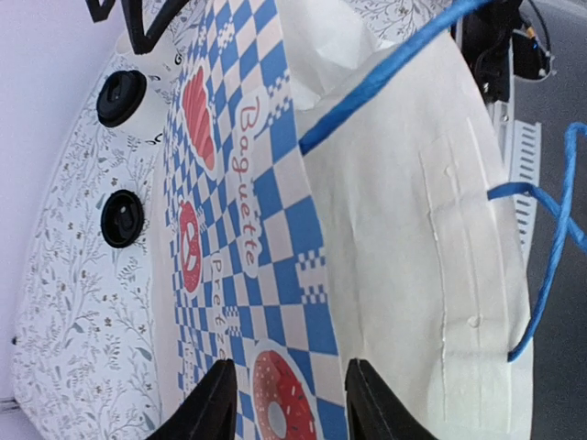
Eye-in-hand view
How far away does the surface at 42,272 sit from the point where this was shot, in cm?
50.3
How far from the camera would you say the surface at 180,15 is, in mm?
549
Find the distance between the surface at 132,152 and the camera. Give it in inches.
19.0
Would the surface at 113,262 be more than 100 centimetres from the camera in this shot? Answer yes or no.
No
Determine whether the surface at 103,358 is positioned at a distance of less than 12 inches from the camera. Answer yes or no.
No
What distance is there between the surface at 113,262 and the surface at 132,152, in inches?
7.4
